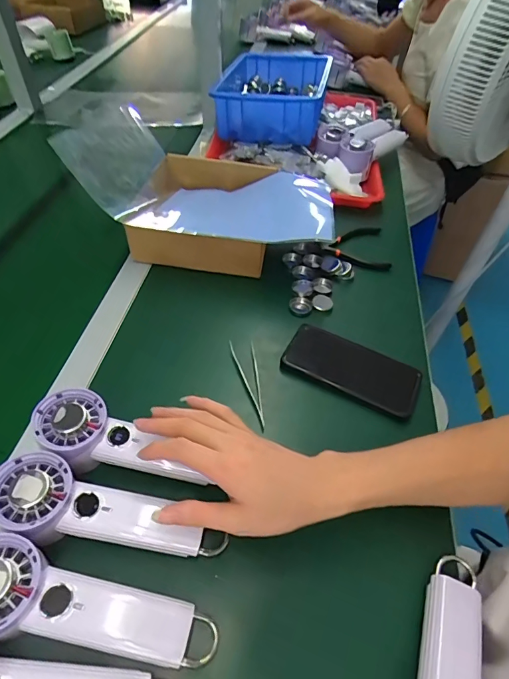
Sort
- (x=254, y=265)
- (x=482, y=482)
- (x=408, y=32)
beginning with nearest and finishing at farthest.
(x=482, y=482), (x=254, y=265), (x=408, y=32)

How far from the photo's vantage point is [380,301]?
605 mm

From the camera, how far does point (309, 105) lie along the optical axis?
0.768 meters

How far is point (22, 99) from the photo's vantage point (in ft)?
3.085

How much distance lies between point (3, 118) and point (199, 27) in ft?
1.643

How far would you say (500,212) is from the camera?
769 mm

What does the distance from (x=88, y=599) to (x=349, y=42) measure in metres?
1.899

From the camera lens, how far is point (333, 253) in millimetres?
651

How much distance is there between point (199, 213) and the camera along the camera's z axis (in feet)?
2.482

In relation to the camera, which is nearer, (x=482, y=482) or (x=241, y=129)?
(x=482, y=482)

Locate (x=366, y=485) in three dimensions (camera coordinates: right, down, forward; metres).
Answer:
(0.091, 0.119, 0.331)

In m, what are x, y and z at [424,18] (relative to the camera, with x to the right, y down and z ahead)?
(0.418, -0.785, 0.998)

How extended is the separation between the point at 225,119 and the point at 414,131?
0.600m

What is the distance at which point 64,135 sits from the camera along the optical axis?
51.3 centimetres

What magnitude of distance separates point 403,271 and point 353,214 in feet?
0.514

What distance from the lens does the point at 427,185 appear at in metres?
1.224

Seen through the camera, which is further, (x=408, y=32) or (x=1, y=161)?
(x=408, y=32)

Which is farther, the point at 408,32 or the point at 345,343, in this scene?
the point at 408,32

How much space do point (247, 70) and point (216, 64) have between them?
125mm

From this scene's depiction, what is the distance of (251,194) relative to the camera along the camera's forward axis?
27.45 inches

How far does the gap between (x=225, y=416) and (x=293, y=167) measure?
563 millimetres

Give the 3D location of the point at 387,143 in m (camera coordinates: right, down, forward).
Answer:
(0.292, -0.431, 0.894)

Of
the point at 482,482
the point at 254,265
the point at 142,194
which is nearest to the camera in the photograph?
the point at 482,482
